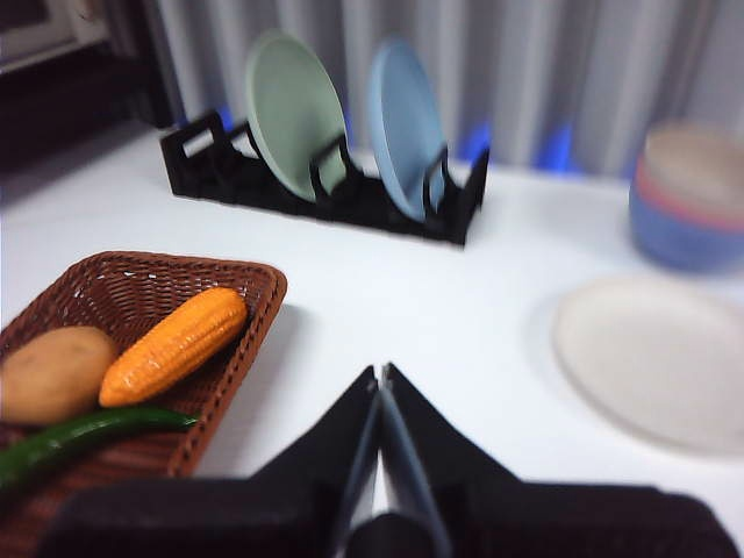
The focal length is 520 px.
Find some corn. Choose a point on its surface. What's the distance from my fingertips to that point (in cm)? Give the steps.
Where the fingertips would meet: pixel (385, 403), depth ≈ 12.3 cm
Corn: pixel (176, 343), depth ≈ 37.9 cm
Forward = object depth - fingertip depth = 37.9 - 12.3 = 25.6 cm
Right of the fingertips ≈ -14.9 cm
Down from the fingertips ≈ 1.8 cm
Straight-line distance = √(forward² + right² + down²) = √(25.6² + (-14.9)² + 1.8²) = 29.7 cm
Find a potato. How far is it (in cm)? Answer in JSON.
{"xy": [52, 372], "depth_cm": 34.1}
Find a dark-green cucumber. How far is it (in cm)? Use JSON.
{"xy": [81, 434], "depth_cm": 33.8}
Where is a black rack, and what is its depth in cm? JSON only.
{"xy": [356, 202], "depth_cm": 64.1}
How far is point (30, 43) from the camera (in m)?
0.677
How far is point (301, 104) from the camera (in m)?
0.650
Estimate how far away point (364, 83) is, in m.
0.754
